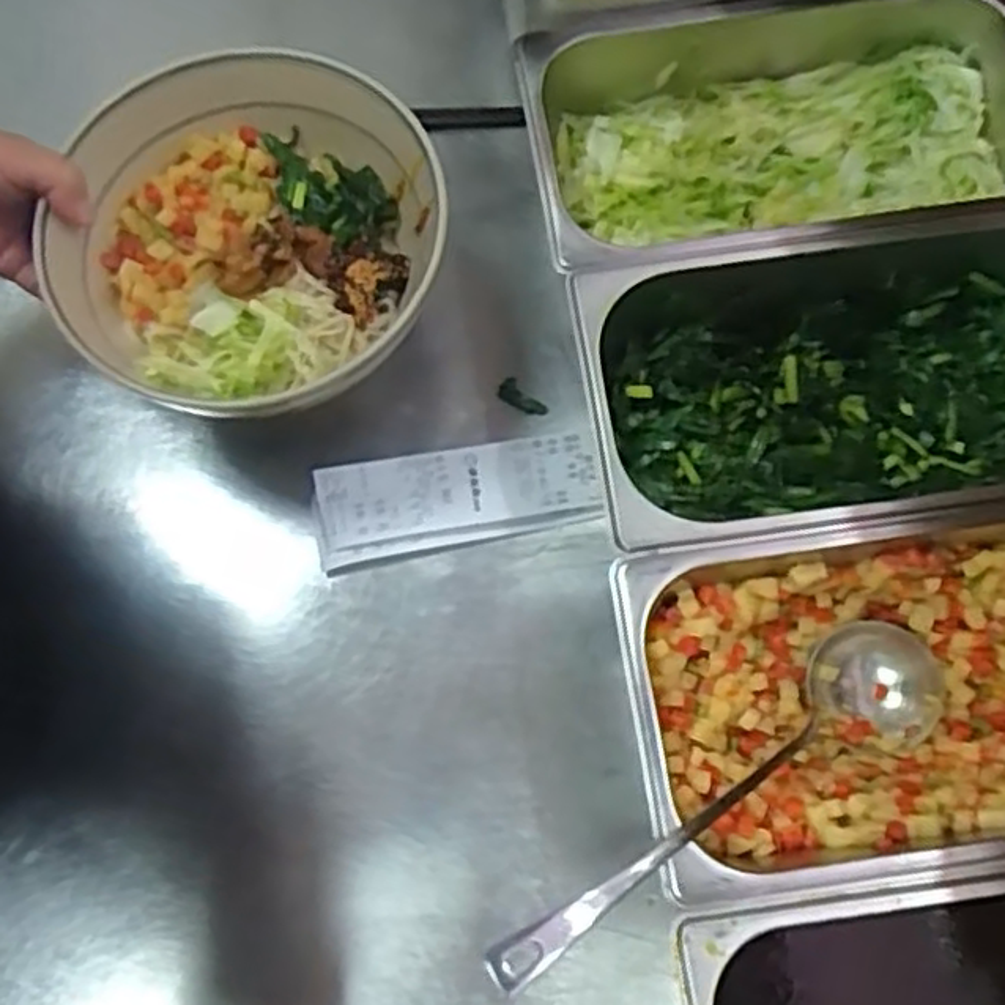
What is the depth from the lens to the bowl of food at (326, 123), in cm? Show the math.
Edge pixels: (31, 235), (447, 235)
Physical size across the view ≈ 24.2 cm
Size in the image = 447 − 31 = 416 px
Focal length ≈ 960 px
Depth = focal length × physical size ÷ size in the image = 960 × 24.2 ÷ 416 = 55.8 cm
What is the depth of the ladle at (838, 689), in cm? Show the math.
Edge pixels: (484, 959), (942, 671)
Physical size across the view ≈ 27.5 cm
Size in the image = √((942 − 484)² + (959 − 671)²) = 541 px
Depth = focal length × physical size ÷ size in the image = 960 × 27.5 ÷ 541 = 48.8 cm
